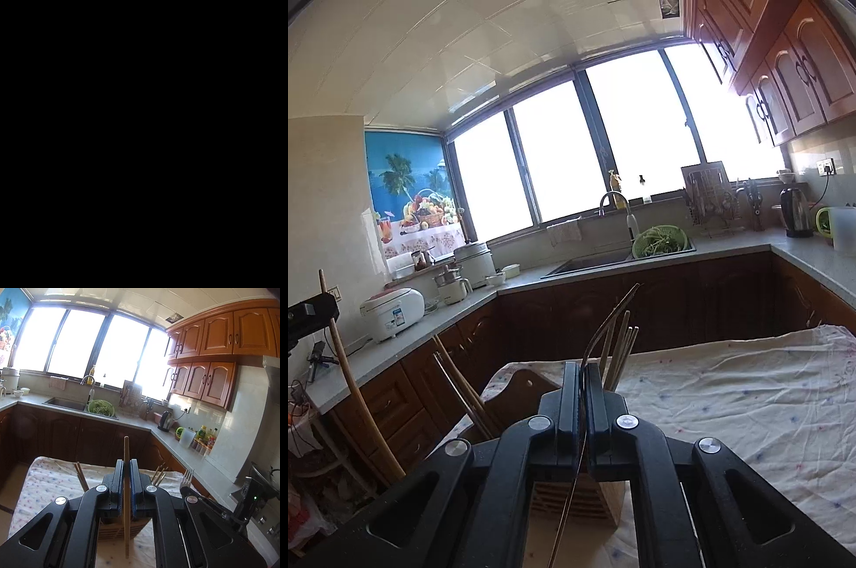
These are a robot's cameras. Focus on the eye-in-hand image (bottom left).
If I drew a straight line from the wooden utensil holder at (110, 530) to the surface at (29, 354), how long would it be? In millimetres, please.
The distance is about 2255 mm.
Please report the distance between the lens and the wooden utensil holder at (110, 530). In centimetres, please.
23.0 cm or so.
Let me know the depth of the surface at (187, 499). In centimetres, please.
Maybe 6.8 cm.
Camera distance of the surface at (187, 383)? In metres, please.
1.380 m from the camera.
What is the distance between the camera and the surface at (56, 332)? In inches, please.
Around 49.1 in.
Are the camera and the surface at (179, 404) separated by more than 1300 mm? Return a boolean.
true
